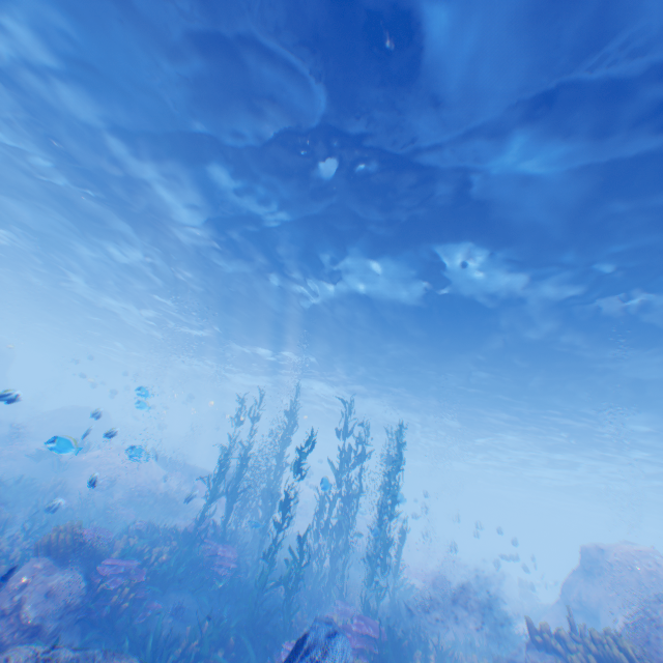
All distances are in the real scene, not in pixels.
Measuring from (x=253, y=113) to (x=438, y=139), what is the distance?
501 centimetres

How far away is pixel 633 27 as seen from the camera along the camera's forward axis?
5.84 meters

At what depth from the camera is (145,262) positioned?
18.3 meters

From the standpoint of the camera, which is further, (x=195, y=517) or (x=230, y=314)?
(x=230, y=314)

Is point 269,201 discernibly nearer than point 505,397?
Yes

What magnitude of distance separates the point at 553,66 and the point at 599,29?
76cm

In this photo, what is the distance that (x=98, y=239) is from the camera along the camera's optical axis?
17.3 m

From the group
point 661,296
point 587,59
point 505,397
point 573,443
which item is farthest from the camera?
point 573,443

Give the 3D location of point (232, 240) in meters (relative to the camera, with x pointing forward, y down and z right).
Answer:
(14.44, -3.95, -4.31)

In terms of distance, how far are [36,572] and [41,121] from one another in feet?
44.1

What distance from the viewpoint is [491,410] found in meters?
25.3

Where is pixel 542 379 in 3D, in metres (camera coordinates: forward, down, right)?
(18.62, 2.71, 11.84)

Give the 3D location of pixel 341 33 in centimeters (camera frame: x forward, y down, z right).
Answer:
(698, -627, 21)

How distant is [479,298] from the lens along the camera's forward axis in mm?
13672

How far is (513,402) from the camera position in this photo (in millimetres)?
22719

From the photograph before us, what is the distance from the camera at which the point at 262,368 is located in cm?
3091

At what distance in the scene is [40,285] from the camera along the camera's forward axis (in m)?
26.0

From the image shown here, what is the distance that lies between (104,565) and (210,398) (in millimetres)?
47928

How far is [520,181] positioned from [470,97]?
8.82 ft

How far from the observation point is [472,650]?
12180 millimetres

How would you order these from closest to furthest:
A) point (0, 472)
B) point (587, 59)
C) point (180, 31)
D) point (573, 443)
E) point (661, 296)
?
1. point (587, 59)
2. point (180, 31)
3. point (661, 296)
4. point (0, 472)
5. point (573, 443)

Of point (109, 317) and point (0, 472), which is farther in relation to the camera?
point (109, 317)

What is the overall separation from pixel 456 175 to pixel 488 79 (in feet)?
7.73
